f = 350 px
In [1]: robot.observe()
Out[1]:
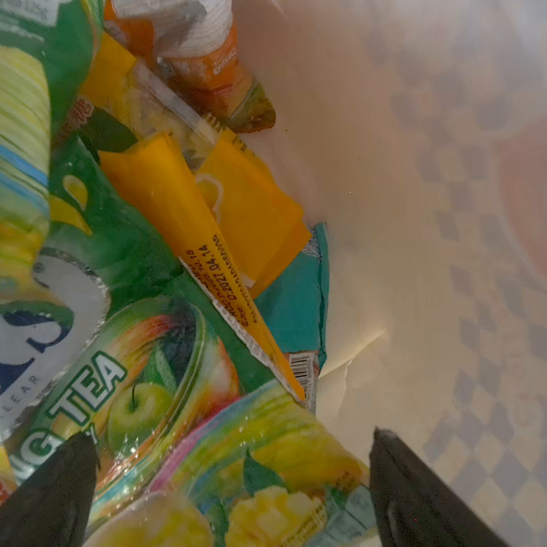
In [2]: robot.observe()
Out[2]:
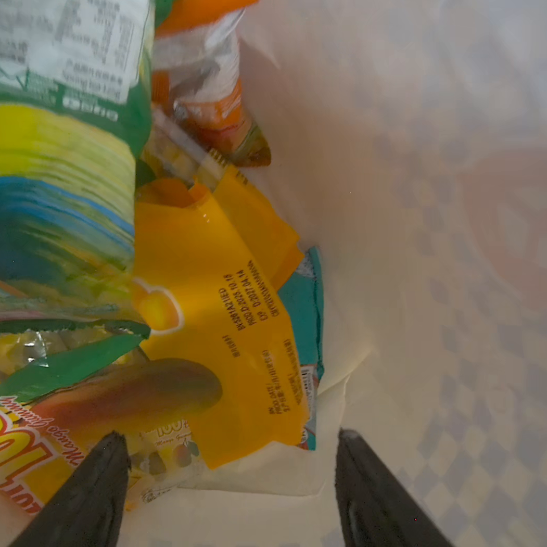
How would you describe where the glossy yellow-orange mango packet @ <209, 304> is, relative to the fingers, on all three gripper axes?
Left by 0.3 in, up by 0.1 in, forward by 2.6 in.
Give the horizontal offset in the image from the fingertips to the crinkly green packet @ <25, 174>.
Left by 2.3 in.
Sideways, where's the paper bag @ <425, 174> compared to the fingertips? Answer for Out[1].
Right by 3.1 in.
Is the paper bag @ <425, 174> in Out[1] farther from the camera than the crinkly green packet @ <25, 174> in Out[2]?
Yes.
